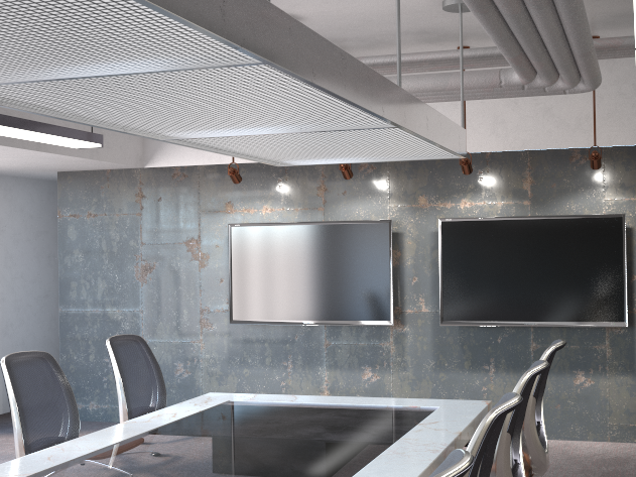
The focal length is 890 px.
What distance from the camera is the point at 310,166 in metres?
8.46

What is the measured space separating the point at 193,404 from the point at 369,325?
2818mm

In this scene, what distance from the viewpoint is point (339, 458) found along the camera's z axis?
13.3 feet

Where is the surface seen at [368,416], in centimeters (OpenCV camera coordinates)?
(28, 100, 502)

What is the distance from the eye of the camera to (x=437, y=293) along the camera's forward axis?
26.3 ft

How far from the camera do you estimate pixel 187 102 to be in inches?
149

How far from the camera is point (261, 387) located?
862 cm

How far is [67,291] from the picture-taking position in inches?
369

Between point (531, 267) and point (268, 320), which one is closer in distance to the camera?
point (531, 267)

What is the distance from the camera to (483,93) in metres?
6.43

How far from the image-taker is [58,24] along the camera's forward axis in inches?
98.6

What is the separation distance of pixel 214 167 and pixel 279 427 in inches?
174

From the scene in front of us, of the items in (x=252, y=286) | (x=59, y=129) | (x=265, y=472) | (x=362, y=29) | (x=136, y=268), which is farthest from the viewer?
(x=136, y=268)

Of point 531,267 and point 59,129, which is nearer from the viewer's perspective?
point 59,129

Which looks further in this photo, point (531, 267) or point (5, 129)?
point (531, 267)

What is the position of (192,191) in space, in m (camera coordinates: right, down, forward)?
(-1.22, -0.46, 8.89)

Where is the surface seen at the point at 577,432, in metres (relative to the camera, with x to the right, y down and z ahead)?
(2.24, 1.68, 7.59)

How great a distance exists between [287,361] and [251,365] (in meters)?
0.38

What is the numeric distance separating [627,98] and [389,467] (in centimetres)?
483

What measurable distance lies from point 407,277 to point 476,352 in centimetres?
92

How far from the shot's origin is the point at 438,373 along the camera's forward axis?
801 cm

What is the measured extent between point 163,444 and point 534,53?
2.94 meters

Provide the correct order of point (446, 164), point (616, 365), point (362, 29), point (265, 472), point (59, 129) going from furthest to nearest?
point (446, 164), point (616, 365), point (362, 29), point (59, 129), point (265, 472)
